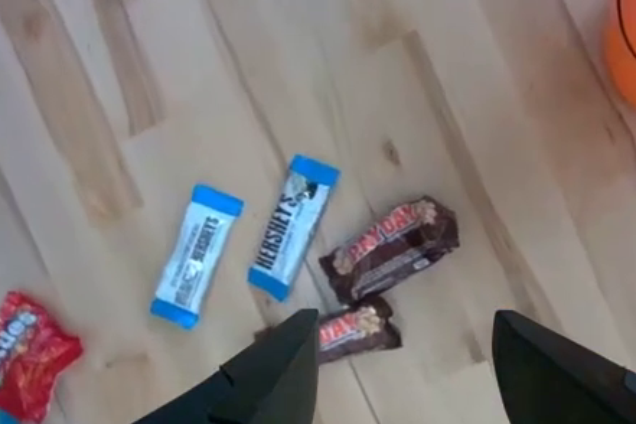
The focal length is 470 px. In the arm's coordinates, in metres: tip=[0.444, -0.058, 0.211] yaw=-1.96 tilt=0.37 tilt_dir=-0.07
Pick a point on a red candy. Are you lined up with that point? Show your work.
Red candy: pixel (32, 351)
Going straight down, the gripper lands at: (426, 282)
Error right in the image ≈ -0.267 m
Error up in the image ≈ -0.049 m
Image right, in the arm's axes = (cos(yaw), sin(yaw)) = (cos(-1.96), sin(-1.96)) = (-0.379, -0.925)
Image up, in the arm's axes = (-sin(yaw), cos(yaw)) = (0.925, -0.379)
Move = error right * image right + error up * image up = -0.267 * (-0.379, -0.925) + (-0.049) * (0.925, -0.379) = (0.056, 0.266) m
Target = tip + move = (0.444, -0.058) + (0.056, 0.266) = (0.500, 0.208) m
Length of the move = sqrt(0.056^2 + 0.266^2) = 0.272 m
Lined up (within 0.02 m)? 0.272 >= 0.02, so no
